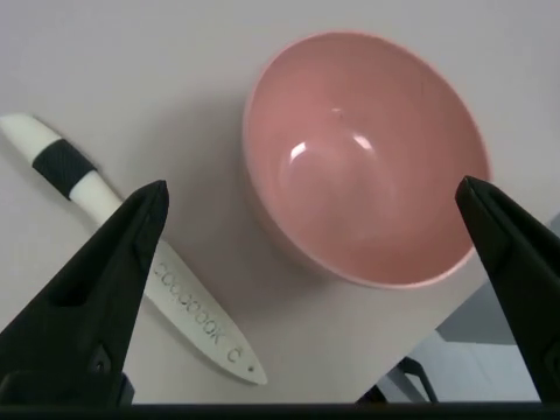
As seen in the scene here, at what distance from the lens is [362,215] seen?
0.271 m

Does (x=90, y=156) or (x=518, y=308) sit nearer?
(x=518, y=308)

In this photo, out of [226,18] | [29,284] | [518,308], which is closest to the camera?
[518,308]

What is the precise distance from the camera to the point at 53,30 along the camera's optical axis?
0.263 m

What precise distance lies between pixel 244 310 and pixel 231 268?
28 millimetres

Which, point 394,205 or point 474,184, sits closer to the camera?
point 474,184

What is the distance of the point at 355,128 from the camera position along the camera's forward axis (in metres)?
0.275

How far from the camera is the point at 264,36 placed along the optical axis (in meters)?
0.311

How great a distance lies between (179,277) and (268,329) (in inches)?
2.54

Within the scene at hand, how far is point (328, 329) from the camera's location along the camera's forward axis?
9.82 inches

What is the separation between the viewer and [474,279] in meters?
0.293

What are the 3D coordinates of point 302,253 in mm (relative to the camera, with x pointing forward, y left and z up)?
(188, -11, -22)

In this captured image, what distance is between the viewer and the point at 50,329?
0.074 metres

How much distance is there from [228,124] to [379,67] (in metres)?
0.110

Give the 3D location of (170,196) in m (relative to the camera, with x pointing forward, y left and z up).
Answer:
(0.249, 0.070, 0.009)

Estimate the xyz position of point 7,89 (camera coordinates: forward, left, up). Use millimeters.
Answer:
(243, 171, 76)

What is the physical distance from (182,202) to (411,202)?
15.2 cm

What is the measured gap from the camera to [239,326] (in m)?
0.235

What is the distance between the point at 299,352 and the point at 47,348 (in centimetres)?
18.9

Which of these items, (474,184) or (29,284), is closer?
(474,184)

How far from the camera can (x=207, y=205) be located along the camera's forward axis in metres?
0.253

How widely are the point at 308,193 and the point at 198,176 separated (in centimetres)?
7.5

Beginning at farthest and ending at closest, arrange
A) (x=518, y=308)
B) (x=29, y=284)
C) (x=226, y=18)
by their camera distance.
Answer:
(x=226, y=18) → (x=29, y=284) → (x=518, y=308)
